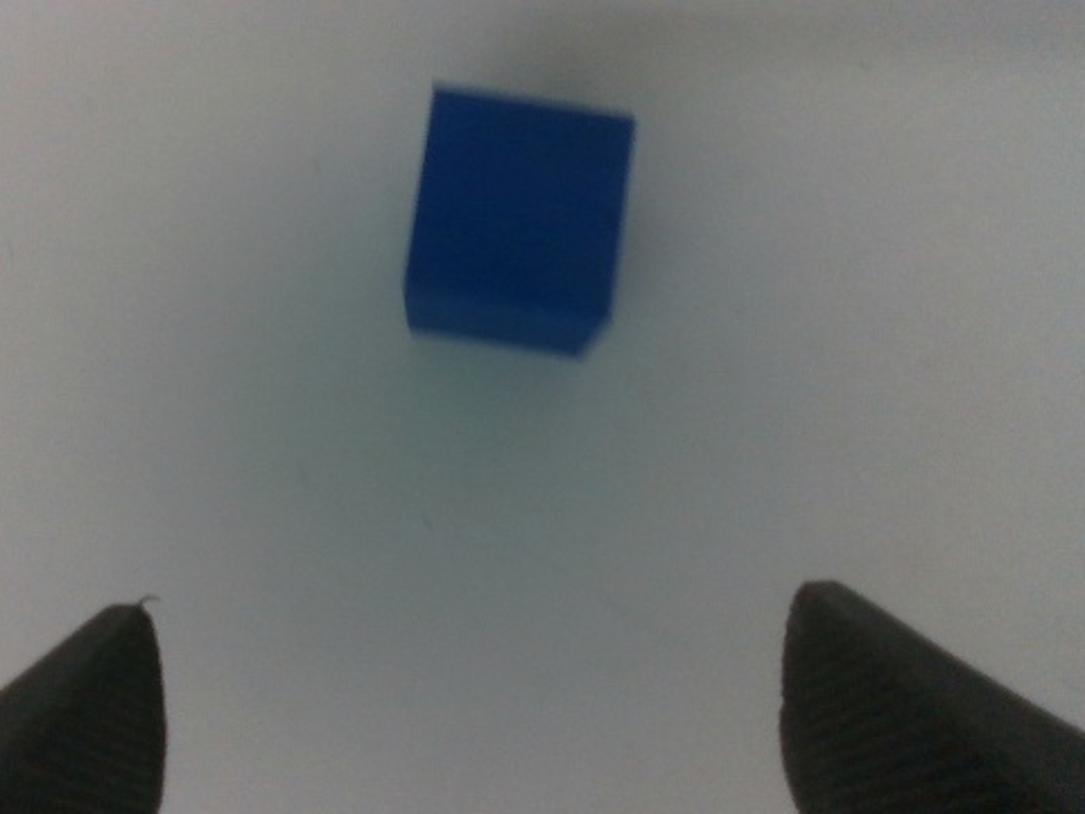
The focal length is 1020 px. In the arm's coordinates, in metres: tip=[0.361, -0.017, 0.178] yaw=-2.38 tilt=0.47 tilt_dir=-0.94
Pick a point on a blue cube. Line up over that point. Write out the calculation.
Blue cube: pixel (518, 218)
Where the gripper would land: (424, 580)
Error right in the picture ~ 0.023 m
Error up in the picture ~ 0.086 m
Picture right, in the arm's axes = (cos(yaw), sin(yaw)) = (cos(-2.38), sin(-2.38)) = (-0.724, -0.690)
Picture up, in the arm's axes = (-sin(yaw), cos(yaw)) = (0.690, -0.724)
Move = error right * picture right + error up * picture up = 0.023 * (-0.724, -0.690) + 0.086 * (0.690, -0.724) = (0.043, -0.078) m
New position = tip + move = (0.361, -0.017) + (0.043, -0.078) = (0.404, -0.095) m
Length of the move = sqrt(0.043**2 + (-0.078)**2) = 0.089 m
Lined up already (within 0.02 m)? 0.089 >= 0.02, so no
